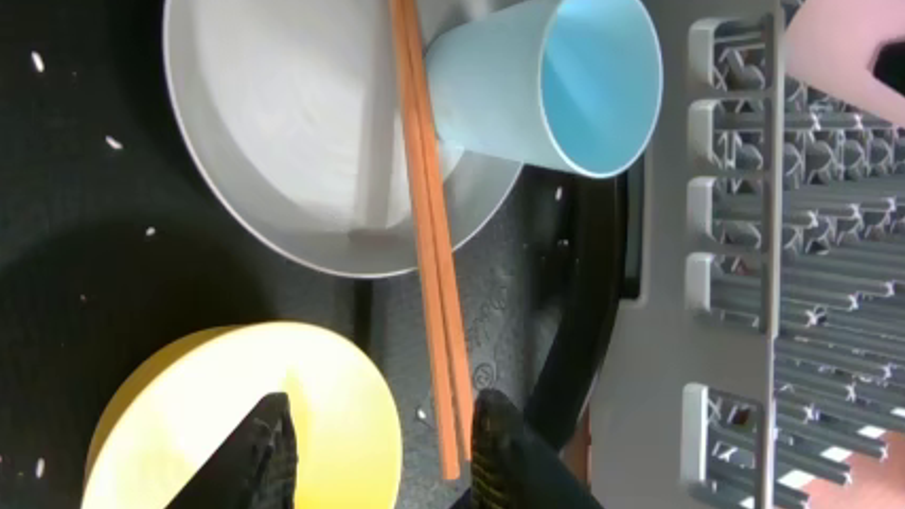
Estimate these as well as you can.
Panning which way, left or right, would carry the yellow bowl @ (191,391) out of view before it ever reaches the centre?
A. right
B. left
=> A
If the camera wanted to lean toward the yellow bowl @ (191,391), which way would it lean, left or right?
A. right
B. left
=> B
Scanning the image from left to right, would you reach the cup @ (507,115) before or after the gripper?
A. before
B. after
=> B
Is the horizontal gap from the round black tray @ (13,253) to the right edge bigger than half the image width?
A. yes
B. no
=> A
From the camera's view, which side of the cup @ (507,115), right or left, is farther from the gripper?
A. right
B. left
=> A
